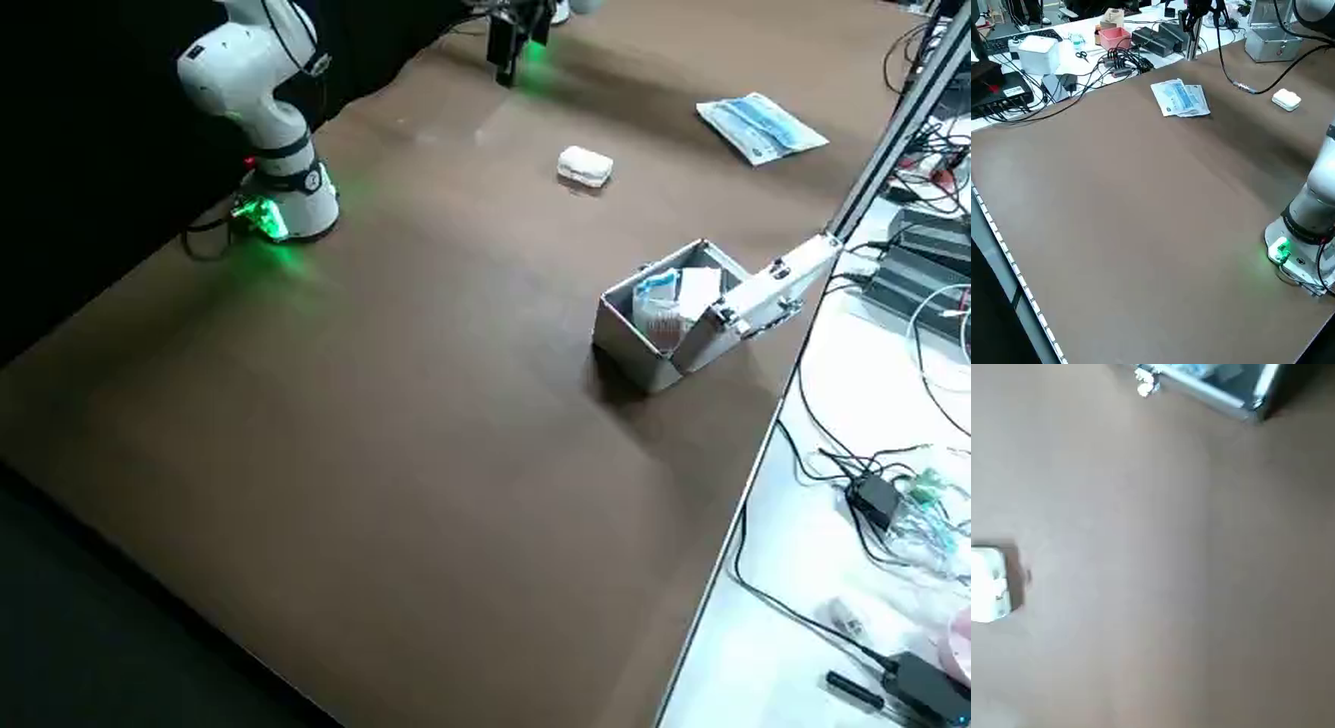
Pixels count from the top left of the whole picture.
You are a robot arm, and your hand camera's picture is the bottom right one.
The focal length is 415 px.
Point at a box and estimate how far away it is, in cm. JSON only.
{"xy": [979, 583], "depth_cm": 60.7}
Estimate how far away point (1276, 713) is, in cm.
64.7
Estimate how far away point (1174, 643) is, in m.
0.637
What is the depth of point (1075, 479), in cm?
58.5
